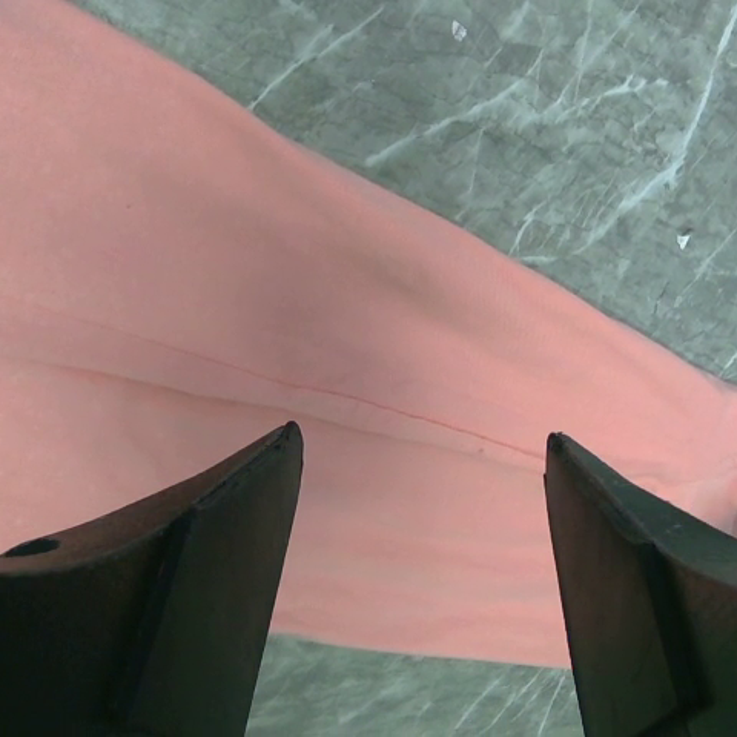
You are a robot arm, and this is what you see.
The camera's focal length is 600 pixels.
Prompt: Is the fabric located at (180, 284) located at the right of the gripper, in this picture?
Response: no

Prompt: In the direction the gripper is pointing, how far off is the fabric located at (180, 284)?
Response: Roughly 85 mm.

